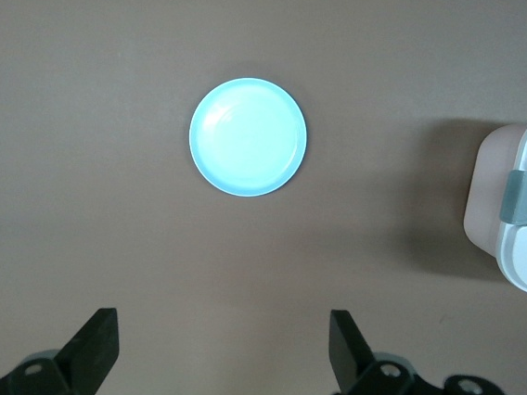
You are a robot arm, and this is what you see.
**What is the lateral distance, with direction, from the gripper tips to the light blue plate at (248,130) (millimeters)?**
13 millimeters right

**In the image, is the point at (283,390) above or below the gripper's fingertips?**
below

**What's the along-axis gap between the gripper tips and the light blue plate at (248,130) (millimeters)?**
426 millimeters

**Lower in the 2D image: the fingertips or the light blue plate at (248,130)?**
the fingertips

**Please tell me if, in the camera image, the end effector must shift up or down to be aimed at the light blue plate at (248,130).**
up

